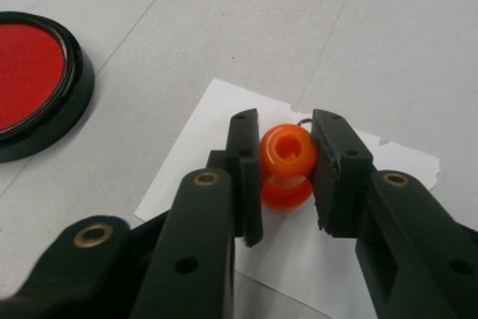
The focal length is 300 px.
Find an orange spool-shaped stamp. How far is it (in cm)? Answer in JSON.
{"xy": [286, 147], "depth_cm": 10.1}
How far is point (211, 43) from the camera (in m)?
0.145
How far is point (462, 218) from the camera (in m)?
0.117
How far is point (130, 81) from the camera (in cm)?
13.6
